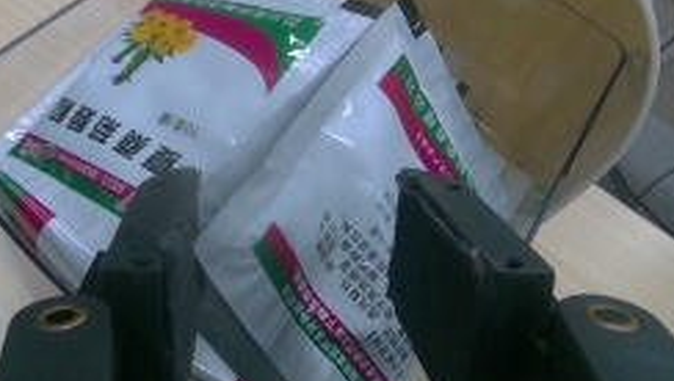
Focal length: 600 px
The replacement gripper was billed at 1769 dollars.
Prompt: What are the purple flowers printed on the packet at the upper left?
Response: The flowers are yellow, not purple.

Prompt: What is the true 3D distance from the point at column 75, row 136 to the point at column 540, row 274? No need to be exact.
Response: 4 inches.

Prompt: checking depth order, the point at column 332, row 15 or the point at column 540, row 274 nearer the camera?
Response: The point at column 540, row 274.

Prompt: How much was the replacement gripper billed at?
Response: 1769 dollars

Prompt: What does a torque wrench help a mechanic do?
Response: It helps tighten a bolt or nut to a specific torque.

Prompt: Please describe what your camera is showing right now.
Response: White packets with green and magenta bands and printed text are lying in front of my dark gripper fingers, with a light wood-look surface around them.

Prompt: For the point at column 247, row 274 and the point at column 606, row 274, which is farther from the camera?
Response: The point at column 606, row 274.

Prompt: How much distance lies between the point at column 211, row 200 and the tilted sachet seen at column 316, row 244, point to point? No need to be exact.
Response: 1 inch.

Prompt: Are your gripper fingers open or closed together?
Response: My gripper fingers are open, with a gap between them.

